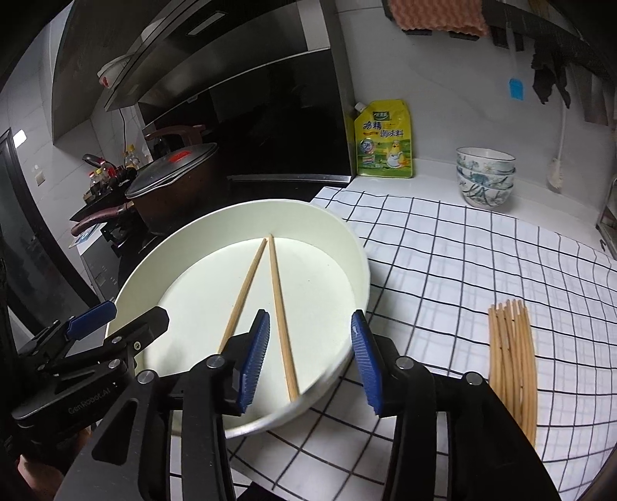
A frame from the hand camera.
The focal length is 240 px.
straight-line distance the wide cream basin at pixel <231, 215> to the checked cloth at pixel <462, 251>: 32.8 cm
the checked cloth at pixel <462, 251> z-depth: 27.8 cm
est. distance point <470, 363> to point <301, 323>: 17.4 cm
